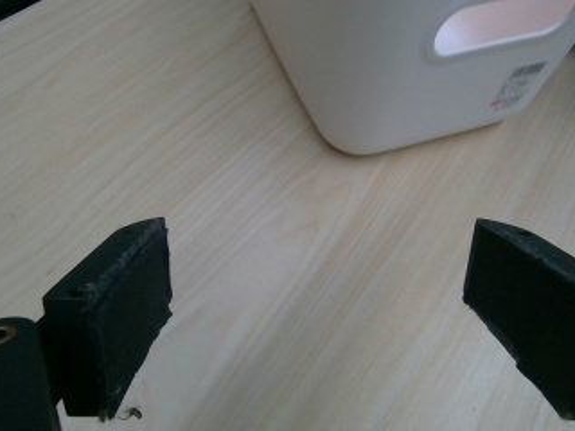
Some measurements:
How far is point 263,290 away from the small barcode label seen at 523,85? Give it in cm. 21.5 centimetres
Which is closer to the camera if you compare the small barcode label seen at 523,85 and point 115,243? Point 115,243
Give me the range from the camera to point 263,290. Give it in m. 0.229 metres
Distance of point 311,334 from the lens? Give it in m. 0.216 metres
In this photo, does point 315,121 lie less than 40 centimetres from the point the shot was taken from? Yes
